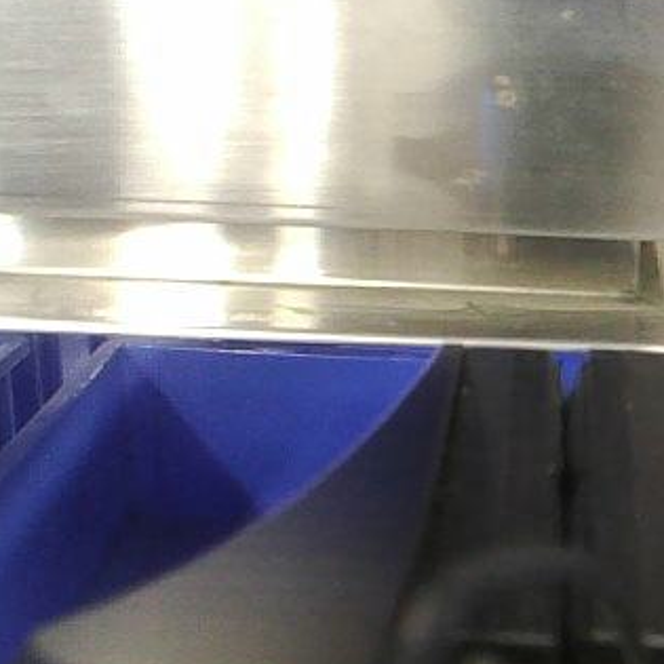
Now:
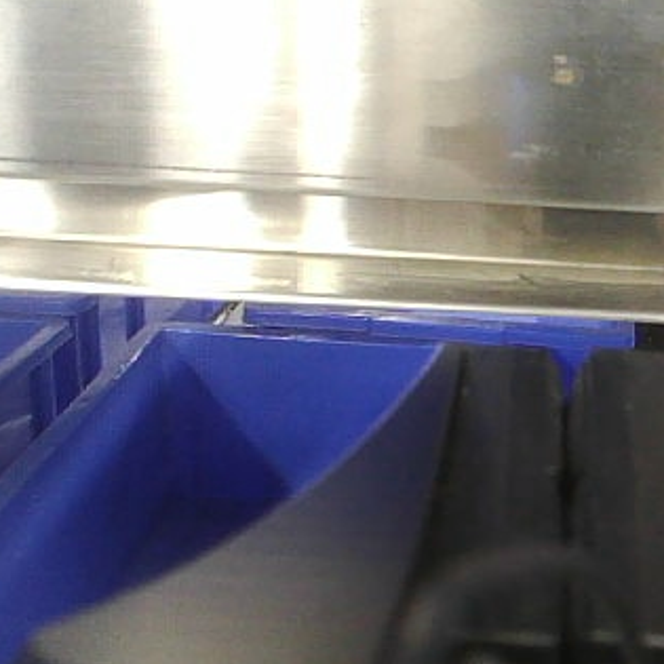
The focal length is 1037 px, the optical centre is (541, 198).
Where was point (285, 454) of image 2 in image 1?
[251, 469]
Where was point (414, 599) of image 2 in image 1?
on the gripper
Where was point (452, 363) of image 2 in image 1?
on the gripper
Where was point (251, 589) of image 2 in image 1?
on the gripper
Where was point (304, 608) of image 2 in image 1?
on the gripper
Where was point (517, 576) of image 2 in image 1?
on the gripper
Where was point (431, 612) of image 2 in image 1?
on the gripper
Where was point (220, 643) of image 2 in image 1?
on the gripper
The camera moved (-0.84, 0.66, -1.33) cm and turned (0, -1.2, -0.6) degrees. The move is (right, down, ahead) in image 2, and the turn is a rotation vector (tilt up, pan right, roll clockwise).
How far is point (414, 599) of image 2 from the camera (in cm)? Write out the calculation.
In image 1: it moves with the camera, so can't triangulate
Estimated depth ~ 7.2 cm
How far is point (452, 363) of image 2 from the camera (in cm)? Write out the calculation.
In image 1: it moves with the camera, so can't triangulate
Estimated depth ~ 10.9 cm
